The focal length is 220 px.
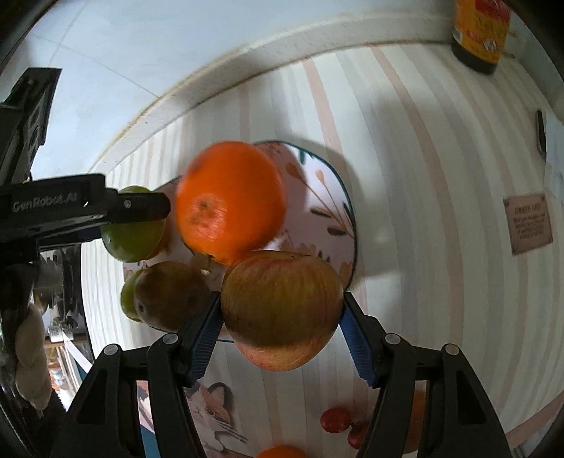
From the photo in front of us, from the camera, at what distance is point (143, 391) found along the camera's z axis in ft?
0.84

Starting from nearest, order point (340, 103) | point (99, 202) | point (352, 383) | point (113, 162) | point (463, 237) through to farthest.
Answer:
1. point (99, 202)
2. point (463, 237)
3. point (352, 383)
4. point (340, 103)
5. point (113, 162)

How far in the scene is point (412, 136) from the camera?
14.3 centimetres

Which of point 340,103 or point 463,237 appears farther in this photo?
point 340,103

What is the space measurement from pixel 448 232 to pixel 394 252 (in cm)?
4.8

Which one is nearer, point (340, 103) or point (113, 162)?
point (340, 103)

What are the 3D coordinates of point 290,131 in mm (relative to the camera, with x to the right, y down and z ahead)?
(10, -101, 187)

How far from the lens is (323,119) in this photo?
176 mm

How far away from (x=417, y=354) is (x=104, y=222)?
6.40 inches

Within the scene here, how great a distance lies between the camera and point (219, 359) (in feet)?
0.64

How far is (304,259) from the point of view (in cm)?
9.9

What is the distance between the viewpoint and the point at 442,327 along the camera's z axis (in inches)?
4.84

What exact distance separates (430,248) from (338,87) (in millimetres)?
171

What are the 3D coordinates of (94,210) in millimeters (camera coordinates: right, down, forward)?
(-82, -13, 70)

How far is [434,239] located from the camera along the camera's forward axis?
13.3cm

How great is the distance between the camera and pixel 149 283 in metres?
0.15

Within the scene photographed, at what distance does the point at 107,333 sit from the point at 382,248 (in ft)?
1.63

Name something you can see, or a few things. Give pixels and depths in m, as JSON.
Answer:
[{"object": "green apple", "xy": [132, 229], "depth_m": 0.124}, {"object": "kiwi", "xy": [169, 292], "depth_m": 0.147}, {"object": "red-yellow apple", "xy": [282, 310], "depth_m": 0.085}]
